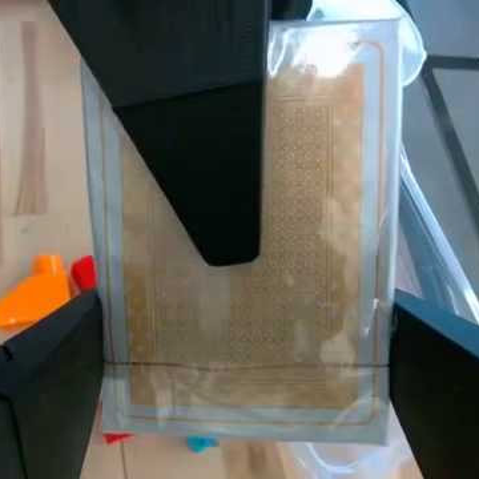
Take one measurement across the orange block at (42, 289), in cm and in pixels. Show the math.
Real size ≈ 6.8 cm
Edge pixels: (9, 328), (63, 266)
Size in pixels = √((63 - 9)² + (328 - 266)²) = 82 px
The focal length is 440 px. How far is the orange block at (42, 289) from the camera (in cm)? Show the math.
Distance = focal length · real size / size in pixels = 440 · 6.8 / 82 = 36.5 cm
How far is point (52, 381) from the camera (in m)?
0.072
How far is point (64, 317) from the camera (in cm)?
8.6
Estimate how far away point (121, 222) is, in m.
0.093
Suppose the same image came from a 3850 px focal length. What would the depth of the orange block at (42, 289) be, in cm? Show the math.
Distance = focal length · real size / size in pixels = 3850 · 6.8 / 82 = 319.3 cm
